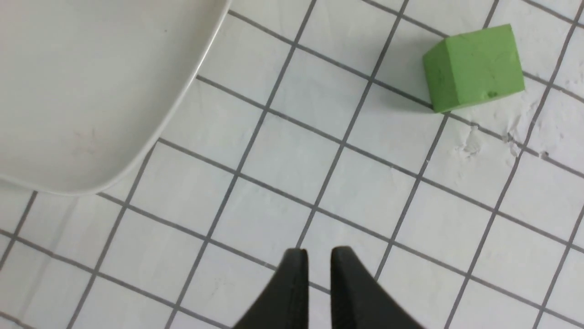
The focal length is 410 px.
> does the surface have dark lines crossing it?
Yes, dark lines cross the pale surface.
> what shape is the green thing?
It's a cube-like block with flat sides.
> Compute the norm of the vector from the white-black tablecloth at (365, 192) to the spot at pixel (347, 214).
Just about 0.6 inches.
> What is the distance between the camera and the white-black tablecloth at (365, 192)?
It's 9.4 inches away.
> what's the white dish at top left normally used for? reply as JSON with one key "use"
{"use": "holding or serving food"}
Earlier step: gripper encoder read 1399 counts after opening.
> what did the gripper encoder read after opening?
1399 counts
